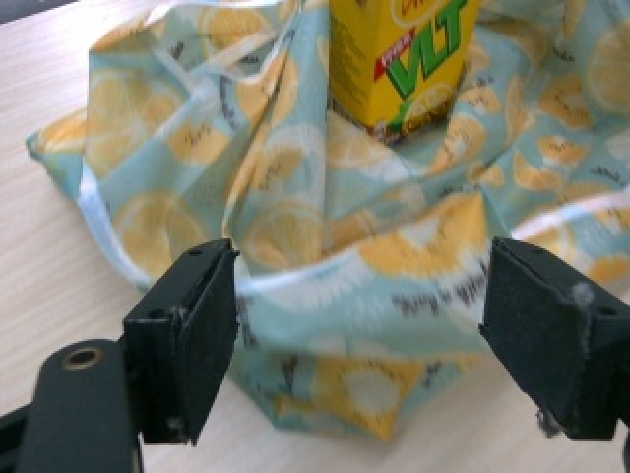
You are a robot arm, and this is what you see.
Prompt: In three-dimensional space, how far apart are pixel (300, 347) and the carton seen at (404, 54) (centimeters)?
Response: approximately 15.2 cm

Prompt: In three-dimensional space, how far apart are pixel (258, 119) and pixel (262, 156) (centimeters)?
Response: approximately 1.7 cm

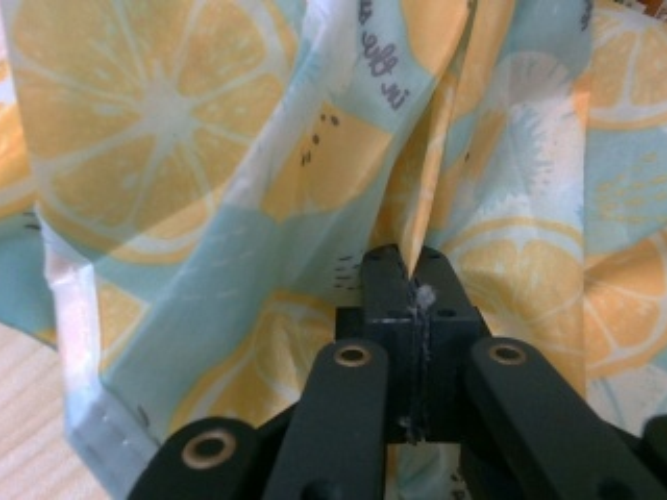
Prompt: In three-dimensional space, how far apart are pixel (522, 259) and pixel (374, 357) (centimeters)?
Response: approximately 5.1 cm

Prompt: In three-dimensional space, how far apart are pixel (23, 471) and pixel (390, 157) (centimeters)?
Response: approximately 12.6 cm

